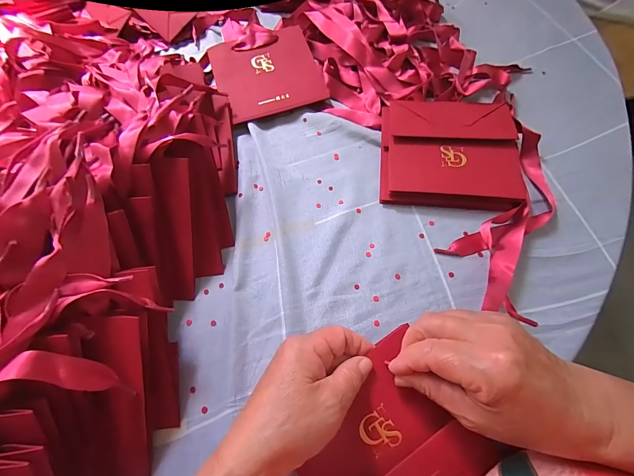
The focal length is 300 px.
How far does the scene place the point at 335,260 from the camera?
313mm

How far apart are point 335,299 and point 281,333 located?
0.060 metres

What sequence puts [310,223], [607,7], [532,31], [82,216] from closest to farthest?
[82,216] < [310,223] < [532,31] < [607,7]

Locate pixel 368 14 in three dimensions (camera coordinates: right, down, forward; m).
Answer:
(0.076, -0.331, 0.446)

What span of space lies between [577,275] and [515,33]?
39.8 cm

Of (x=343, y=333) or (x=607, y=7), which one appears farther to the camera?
(x=607, y=7)

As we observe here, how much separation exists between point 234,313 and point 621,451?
0.935 feet

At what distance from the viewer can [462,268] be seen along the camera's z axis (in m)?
0.304

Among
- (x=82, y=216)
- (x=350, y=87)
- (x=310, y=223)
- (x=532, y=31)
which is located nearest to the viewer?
(x=82, y=216)

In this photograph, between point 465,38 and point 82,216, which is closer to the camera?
point 82,216

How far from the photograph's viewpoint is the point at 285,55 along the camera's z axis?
1.415ft

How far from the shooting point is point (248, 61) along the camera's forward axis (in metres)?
0.428

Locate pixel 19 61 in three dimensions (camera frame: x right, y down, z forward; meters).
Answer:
(-0.361, -0.214, 0.366)

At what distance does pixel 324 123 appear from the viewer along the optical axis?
39.5 centimetres

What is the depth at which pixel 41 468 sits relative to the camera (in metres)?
0.178

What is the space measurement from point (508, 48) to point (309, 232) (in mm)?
428

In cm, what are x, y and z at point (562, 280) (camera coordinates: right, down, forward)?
(24.1, 4.2, 29.6)

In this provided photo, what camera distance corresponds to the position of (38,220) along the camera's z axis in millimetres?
227

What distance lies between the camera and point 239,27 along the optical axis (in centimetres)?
45.4

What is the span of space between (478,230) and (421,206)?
0.063 meters

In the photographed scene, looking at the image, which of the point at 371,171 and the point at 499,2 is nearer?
the point at 371,171

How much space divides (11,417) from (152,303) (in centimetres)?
10.3

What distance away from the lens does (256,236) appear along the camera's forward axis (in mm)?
329
